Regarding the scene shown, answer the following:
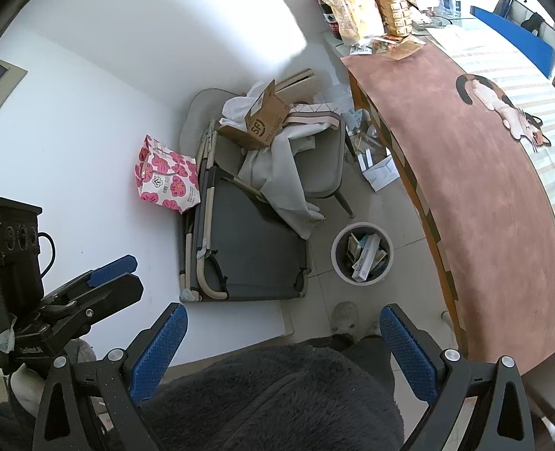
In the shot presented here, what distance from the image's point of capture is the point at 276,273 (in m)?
0.969

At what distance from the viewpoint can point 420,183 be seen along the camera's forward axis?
400 millimetres

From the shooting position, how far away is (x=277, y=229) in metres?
1.005

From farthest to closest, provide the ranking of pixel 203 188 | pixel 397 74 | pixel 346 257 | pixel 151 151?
1. pixel 346 257
2. pixel 203 188
3. pixel 151 151
4. pixel 397 74

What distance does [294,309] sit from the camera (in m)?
1.187

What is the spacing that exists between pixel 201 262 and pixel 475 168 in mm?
717

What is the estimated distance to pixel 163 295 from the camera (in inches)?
23.14

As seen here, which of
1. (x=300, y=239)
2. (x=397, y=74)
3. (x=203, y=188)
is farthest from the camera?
(x=300, y=239)

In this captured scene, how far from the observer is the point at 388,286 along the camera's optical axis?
0.995 meters

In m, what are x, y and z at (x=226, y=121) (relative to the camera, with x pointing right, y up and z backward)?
(-0.168, 0.345, -0.705)

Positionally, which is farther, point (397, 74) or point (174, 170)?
point (174, 170)

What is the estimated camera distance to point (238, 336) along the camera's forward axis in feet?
2.623

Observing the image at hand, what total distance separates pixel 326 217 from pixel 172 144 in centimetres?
84.2

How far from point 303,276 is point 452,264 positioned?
88.4 cm

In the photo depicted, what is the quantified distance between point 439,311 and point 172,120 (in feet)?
4.781

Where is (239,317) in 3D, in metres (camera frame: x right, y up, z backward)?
(-0.150, -0.357, -0.848)

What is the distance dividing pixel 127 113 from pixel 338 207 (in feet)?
3.544

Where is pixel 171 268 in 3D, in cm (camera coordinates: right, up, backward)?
(-32.2, -12.8, -64.5)

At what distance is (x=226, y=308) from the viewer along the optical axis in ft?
2.644

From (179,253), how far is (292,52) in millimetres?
854

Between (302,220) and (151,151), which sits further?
(302,220)

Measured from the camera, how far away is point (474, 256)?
310mm

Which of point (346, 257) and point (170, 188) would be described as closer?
point (170, 188)
